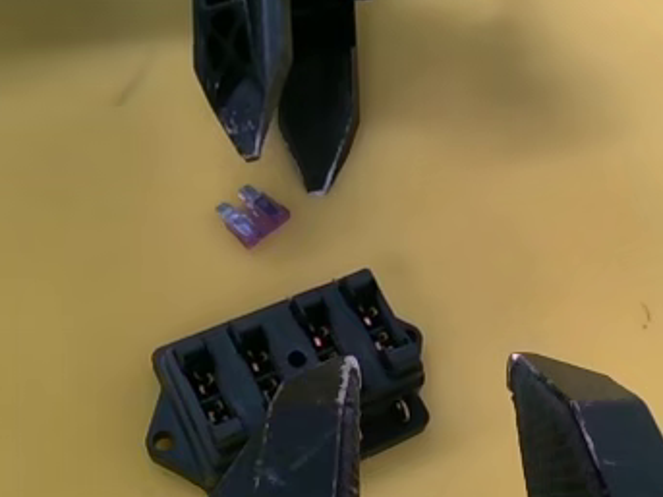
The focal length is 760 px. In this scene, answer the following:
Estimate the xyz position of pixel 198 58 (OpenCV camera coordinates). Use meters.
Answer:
(-0.038, -0.054, 0.226)

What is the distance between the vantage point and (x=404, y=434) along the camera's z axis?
0.206 metres

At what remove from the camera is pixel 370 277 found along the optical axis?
216 millimetres

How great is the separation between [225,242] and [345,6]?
100mm

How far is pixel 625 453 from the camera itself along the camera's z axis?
0.222 feet

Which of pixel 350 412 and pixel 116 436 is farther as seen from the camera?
pixel 116 436

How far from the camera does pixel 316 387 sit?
0.082m

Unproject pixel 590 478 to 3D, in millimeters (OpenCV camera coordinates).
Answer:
(24, 21, 66)

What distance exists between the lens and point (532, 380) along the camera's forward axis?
0.088m

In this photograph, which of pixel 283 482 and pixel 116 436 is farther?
pixel 116 436

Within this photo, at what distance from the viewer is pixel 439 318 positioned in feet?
0.776

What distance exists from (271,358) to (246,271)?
4.4cm

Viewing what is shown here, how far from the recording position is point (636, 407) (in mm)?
73

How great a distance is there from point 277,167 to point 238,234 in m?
0.031

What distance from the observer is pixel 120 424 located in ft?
0.672

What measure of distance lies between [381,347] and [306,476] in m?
0.140

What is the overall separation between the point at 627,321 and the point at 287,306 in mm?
115

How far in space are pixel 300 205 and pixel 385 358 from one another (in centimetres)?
7.1

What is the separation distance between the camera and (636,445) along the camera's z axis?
68 millimetres

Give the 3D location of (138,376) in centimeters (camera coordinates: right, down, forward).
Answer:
(-5.4, 3.6, 21.3)
